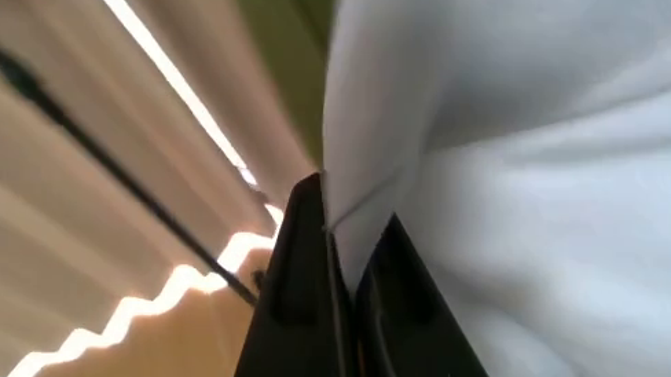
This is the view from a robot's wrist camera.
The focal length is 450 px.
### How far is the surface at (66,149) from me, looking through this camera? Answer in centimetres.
Approximately 82.1 cm

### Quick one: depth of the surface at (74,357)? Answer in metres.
Approximately 1.258 m

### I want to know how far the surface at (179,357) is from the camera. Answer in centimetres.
Approximately 115.6 cm

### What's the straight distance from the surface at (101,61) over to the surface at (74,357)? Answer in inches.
Approximately 37.2 in

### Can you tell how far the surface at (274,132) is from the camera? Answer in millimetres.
Approximately 1033 mm

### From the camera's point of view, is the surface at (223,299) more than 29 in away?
Yep

